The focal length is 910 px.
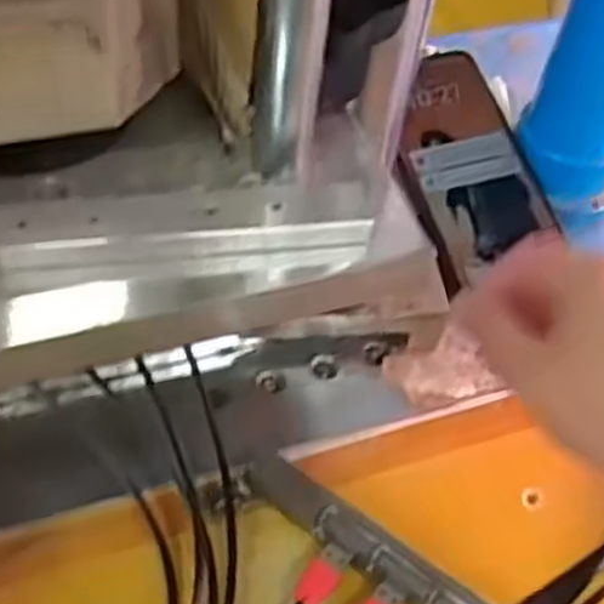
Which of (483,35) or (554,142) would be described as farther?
(483,35)

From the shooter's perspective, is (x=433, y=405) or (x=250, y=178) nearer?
(x=250, y=178)

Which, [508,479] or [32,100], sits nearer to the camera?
[32,100]

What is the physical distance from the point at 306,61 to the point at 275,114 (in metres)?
0.026

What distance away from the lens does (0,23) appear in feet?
0.938

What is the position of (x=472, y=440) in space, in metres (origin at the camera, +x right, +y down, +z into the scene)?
(0.083, 0.067, 0.439)

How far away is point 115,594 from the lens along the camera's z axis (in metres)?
0.385

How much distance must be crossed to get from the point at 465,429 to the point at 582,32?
0.229 metres

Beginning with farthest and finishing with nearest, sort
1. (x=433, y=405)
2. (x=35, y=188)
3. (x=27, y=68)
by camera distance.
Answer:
(x=433, y=405)
(x=35, y=188)
(x=27, y=68)

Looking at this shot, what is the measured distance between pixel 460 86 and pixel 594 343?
259mm

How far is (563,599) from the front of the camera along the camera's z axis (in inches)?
15.86

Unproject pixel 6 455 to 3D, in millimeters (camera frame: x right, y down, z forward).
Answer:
(-140, 73, 429)

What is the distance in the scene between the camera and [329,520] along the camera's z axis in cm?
39.8

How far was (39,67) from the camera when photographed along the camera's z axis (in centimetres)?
29.9

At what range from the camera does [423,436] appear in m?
0.441

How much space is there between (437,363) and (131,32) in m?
0.245

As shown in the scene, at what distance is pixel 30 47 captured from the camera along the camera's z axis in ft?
0.962

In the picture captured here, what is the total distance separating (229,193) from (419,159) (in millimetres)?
190

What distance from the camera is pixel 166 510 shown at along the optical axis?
0.402 meters

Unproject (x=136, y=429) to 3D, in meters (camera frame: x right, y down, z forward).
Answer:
(-0.082, 0.064, 0.449)

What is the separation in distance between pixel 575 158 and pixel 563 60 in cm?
6.0

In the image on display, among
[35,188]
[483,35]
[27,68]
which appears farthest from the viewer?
[483,35]

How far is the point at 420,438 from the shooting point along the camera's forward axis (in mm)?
441
